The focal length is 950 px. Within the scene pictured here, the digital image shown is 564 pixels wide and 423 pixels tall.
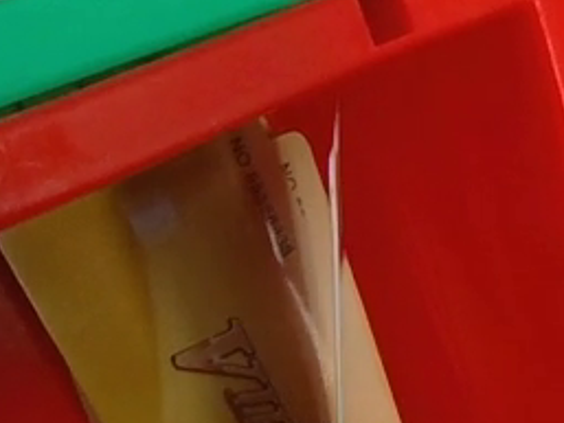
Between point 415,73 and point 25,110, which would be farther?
point 415,73

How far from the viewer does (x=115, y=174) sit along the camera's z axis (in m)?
0.107

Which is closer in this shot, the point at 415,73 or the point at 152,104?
the point at 152,104

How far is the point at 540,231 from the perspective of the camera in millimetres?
155

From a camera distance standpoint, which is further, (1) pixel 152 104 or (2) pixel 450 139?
(2) pixel 450 139

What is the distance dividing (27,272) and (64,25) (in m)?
0.067

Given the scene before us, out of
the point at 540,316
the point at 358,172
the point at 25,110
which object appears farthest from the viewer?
the point at 358,172

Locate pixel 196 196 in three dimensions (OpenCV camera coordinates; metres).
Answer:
(-0.015, -0.002, 0.177)

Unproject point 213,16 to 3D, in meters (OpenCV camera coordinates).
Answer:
(-0.007, -0.022, 0.115)

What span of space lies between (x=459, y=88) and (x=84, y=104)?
0.237ft

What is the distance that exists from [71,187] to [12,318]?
3.18 inches

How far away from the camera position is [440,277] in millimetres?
182

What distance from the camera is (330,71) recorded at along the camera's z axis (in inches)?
4.72

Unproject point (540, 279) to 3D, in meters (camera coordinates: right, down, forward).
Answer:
(0.045, 0.012, 0.160)

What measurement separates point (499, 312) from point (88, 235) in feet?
0.244

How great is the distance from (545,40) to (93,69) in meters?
0.066

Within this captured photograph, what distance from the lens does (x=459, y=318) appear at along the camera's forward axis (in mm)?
182

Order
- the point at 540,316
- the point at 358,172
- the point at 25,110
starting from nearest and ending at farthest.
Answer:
the point at 25,110
the point at 540,316
the point at 358,172

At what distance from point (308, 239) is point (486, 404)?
0.048 metres

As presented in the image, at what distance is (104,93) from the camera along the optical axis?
0.107 metres

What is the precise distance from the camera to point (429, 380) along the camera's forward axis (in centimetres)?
19.8

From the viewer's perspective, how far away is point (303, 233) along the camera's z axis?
0.613 ft

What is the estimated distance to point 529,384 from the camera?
0.172m
